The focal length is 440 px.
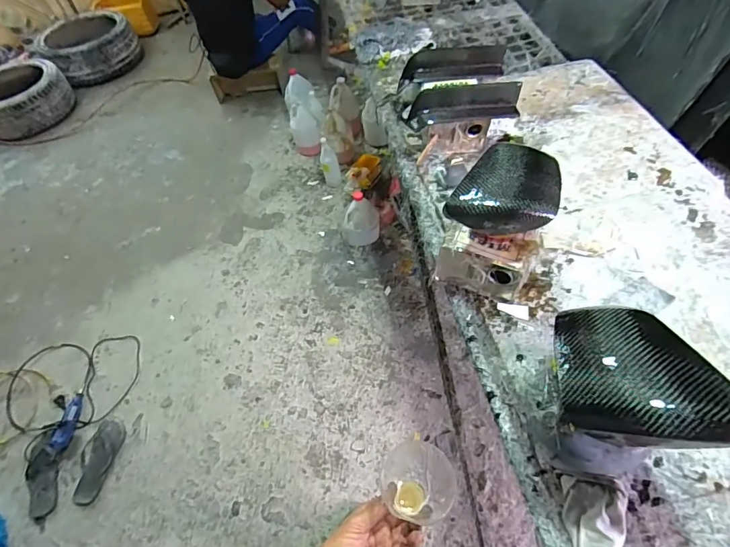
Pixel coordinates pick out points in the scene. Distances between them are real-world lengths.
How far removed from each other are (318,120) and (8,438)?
182.4 cm

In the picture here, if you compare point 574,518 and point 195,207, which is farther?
point 195,207

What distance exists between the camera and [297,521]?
130.4 centimetres

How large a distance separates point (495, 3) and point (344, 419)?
1.558m

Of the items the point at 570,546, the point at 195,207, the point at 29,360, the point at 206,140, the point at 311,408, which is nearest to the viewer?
the point at 570,546

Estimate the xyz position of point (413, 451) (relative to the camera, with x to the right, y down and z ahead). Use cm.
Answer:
(15.5, 56.5, 138.6)

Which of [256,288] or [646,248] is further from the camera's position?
[256,288]

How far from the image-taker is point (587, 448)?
577 mm

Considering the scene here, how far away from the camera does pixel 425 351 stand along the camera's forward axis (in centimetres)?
158.0

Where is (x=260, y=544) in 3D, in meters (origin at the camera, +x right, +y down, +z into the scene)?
(-0.308, 0.800, 1.285)

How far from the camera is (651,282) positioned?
2.758 feet

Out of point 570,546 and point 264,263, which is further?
point 264,263

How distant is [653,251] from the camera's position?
0.883m

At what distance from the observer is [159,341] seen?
67.04 inches

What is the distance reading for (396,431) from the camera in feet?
4.687

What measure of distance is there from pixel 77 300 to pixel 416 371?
145.1cm

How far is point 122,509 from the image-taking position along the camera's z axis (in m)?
1.370

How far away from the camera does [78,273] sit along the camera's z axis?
194.0cm

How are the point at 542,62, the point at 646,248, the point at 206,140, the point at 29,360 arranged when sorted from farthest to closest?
the point at 206,140 > the point at 29,360 > the point at 542,62 > the point at 646,248

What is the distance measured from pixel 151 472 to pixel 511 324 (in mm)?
1273

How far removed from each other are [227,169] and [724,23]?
2.105 metres

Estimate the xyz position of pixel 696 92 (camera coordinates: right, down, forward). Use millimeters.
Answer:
(1150, -628, 1512)

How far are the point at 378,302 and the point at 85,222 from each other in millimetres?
1498
